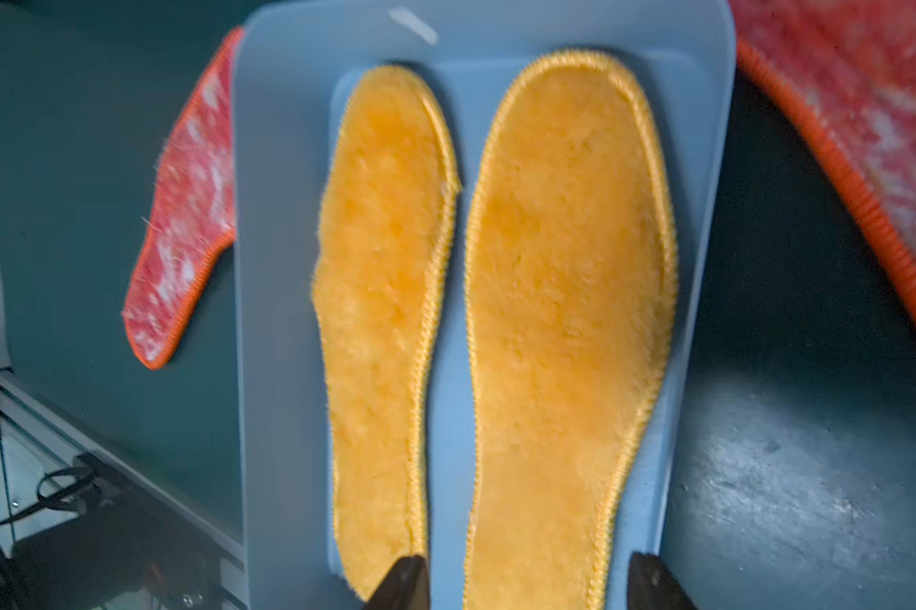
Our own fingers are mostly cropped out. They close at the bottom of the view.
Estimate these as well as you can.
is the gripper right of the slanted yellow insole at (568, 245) No.
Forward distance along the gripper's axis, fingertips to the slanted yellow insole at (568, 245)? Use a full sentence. Moving straight along its axis, the tool tip reaches the level of the slanted yellow insole at (568, 245) after 9.0 cm.
